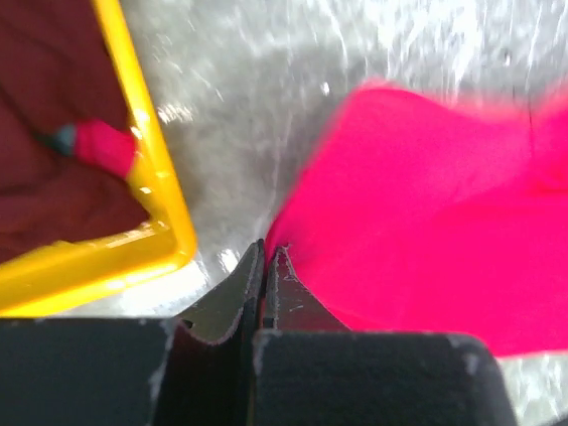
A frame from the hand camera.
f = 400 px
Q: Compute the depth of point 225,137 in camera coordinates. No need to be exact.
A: 30 centimetres
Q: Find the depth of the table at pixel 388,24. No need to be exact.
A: 32 centimetres
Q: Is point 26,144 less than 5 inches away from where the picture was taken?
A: No
